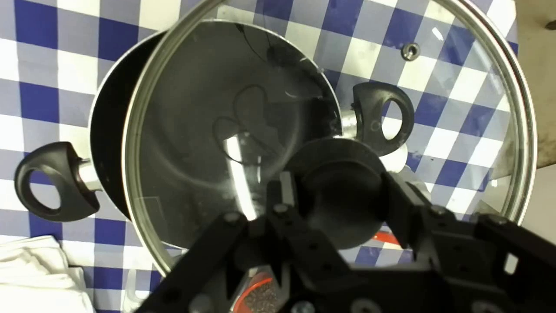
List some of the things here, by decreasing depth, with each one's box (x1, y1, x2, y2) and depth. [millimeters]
- white napkin: [0, 236, 95, 313], 423 mm
- blue checkered tablecloth: [0, 0, 517, 313], 347 mm
- black cooking pot: [15, 21, 414, 248], 198 mm

